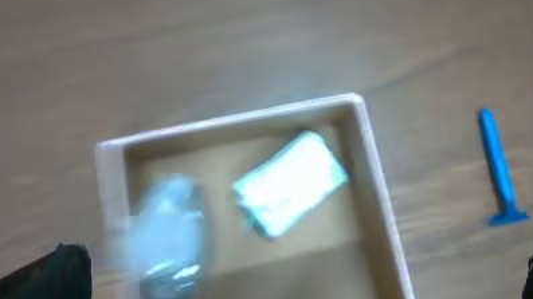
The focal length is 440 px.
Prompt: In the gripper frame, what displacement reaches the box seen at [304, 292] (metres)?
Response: Left by 0.007 m / down by 0.244 m / forward by 0.211 m

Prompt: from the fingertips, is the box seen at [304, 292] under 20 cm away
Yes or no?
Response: No

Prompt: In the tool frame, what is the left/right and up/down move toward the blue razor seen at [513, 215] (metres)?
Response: Right by 0.199 m / down by 0.207 m

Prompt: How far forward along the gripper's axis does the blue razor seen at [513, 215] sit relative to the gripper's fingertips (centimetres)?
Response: Roughly 27.3 cm

